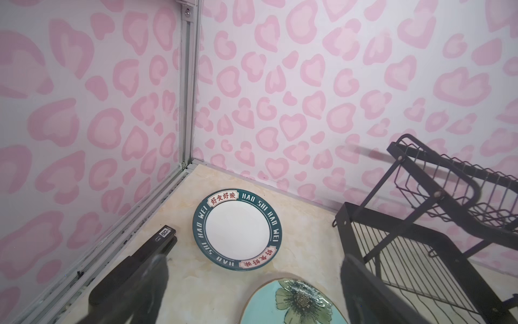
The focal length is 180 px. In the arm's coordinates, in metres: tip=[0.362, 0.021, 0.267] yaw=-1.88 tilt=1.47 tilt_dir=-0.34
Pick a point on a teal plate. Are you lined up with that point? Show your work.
Teal plate: at (236, 224)
Where the gripper would land if lowered vertically: below the image
Gap right in the image ~ 0.028 m
Gap up in the image ~ 0.235 m
Image right, in the arm's axes = (cos(yaw), sin(yaw)) = (cos(-1.88), sin(-1.88)) = (-0.304, -0.953)
Image up, in the arm's axes = (-sin(yaw), cos(yaw)) = (0.953, -0.304)
Move = gap right * image right + gap up * image up = 0.028 * (-0.304, -0.953) + 0.235 * (0.953, -0.304) = (0.215, -0.098) m
New position = tip + move = (0.362, 0.021) + (0.215, -0.098) = (0.577, -0.077) m
Length of the move = sqrt(0.215**2 + (-0.098)**2) = 0.236 m
Lined up (within 0.02 m)? 0.236 >= 0.02, so no
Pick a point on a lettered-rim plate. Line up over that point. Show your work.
Lettered-rim plate: at (224, 196)
Where the gripper would land if lowered vertically: below the image
Gap right in the image ~ -0.012 m
Gap up in the image ~ 0.298 m
Image right, in the arm's axes = (cos(yaw), sin(yaw)) = (cos(-1.88), sin(-1.88)) = (-0.304, -0.953)
Image up, in the arm's axes = (-sin(yaw), cos(yaw)) = (0.953, -0.304)
Move = gap right * image right + gap up * image up = -0.012 * (-0.304, -0.953) + 0.298 * (0.953, -0.304) = (0.288, -0.079) m
New position = tip + move = (0.362, 0.021) + (0.288, -0.079) = (0.650, -0.058) m
Length of the move = sqrt(0.288**2 + (-0.079)**2) = 0.299 m
Lined up before moving (within 0.02 m)? 0.299 >= 0.02, so no
